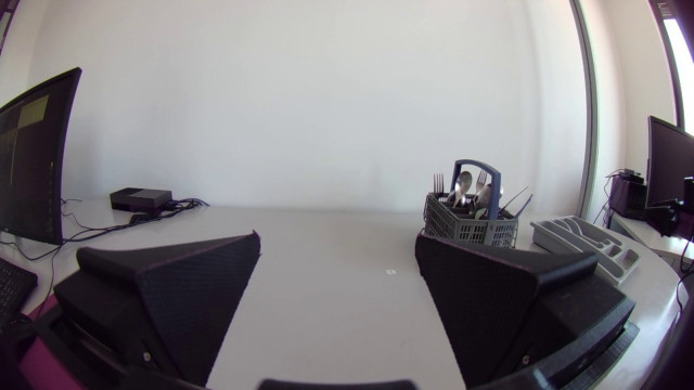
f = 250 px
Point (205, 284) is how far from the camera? 6.0 centimeters from the camera.
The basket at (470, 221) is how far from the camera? 39.4 centimeters from the camera.
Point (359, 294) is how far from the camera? 37.2 centimeters from the camera.
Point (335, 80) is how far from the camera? 74.9 centimeters from the camera.
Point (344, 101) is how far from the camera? 76.3 centimeters from the camera.
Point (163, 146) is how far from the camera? 74.2 centimeters from the camera.
